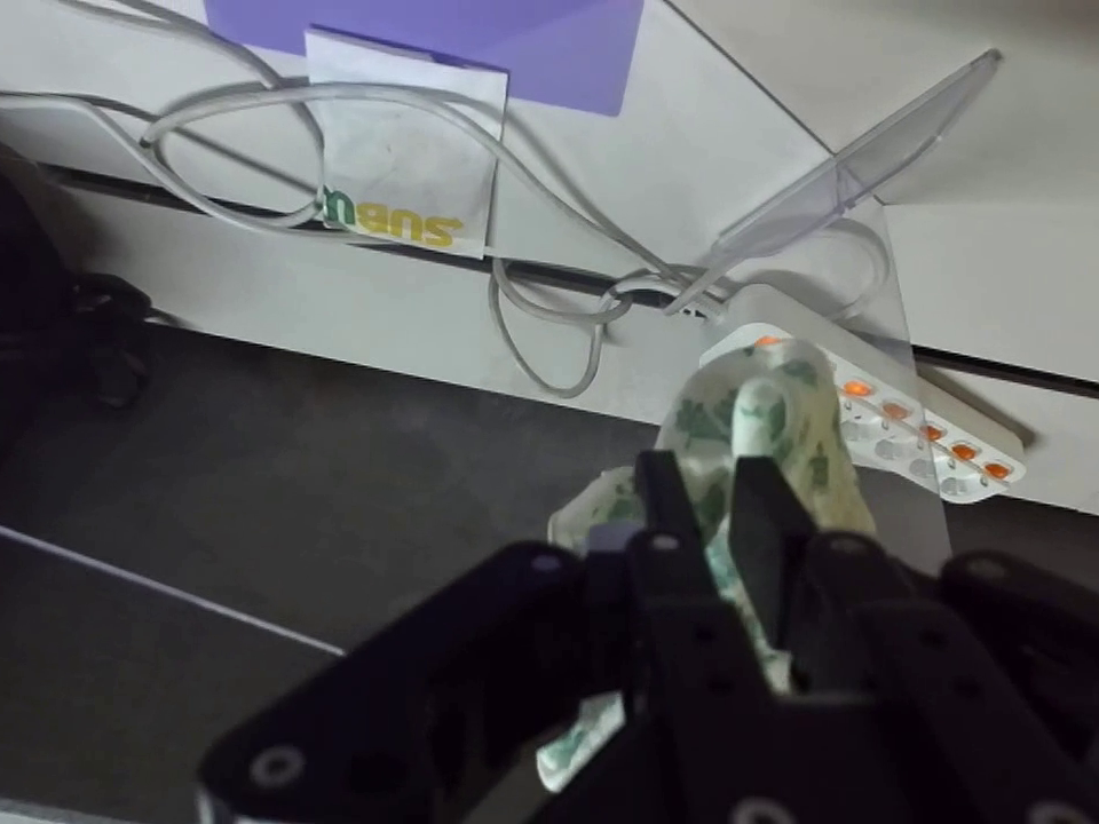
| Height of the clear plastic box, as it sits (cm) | 3.8 |
